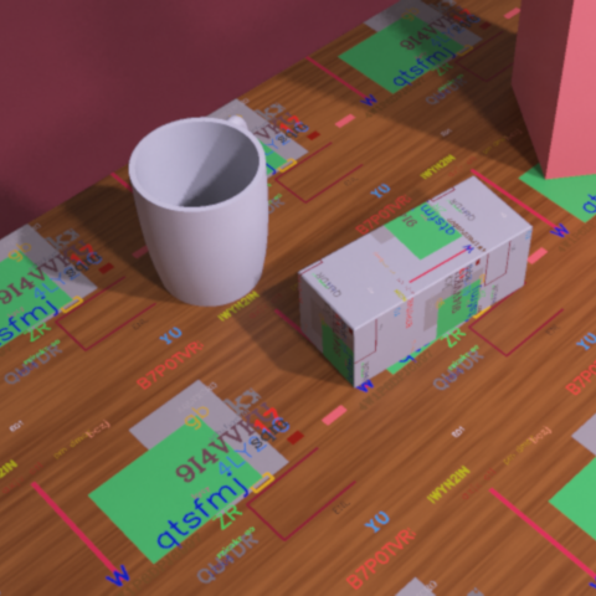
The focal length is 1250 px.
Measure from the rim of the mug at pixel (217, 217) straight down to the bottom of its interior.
~0.088 meters
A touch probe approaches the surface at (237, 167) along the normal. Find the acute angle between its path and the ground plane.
~2°
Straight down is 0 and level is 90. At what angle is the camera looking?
~40°
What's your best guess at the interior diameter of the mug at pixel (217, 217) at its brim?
~0.071 meters
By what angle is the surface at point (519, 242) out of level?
~89°
